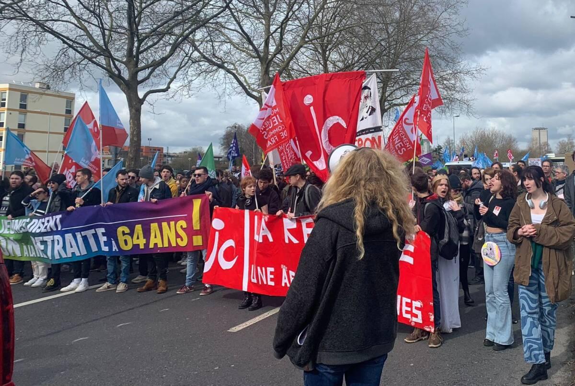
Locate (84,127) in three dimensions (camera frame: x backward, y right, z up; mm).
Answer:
(-8500, -3726, 1196)

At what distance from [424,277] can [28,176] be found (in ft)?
28.5

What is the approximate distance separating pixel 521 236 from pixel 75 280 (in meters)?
6.62

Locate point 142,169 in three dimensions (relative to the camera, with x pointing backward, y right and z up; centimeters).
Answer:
(-779, -245, 40)

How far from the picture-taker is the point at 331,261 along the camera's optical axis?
2.00 metres

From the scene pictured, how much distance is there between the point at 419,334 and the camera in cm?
499

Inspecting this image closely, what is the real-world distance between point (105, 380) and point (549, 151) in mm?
84641

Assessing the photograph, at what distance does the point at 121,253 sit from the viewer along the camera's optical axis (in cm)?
741

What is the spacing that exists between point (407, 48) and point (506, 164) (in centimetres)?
816

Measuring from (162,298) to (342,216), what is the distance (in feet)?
18.3

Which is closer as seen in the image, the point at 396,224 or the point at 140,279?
the point at 396,224

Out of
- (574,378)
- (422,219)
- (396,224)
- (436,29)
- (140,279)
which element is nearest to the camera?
(396,224)

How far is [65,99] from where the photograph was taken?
3012 inches

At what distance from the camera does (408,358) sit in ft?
14.8

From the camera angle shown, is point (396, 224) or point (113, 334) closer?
point (396, 224)

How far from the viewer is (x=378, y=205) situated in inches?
81.5

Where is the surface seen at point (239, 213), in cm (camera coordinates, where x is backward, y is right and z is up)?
(-662, -68, -29)

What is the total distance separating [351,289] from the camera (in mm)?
2031

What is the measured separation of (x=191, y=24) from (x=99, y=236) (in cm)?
907

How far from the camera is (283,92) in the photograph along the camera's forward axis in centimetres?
702

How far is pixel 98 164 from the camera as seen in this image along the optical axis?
8.43 meters

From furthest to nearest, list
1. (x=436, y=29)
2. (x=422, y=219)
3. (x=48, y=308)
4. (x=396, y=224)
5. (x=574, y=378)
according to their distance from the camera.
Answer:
(x=436, y=29), (x=48, y=308), (x=422, y=219), (x=574, y=378), (x=396, y=224)

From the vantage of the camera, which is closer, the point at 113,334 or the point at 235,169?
the point at 113,334
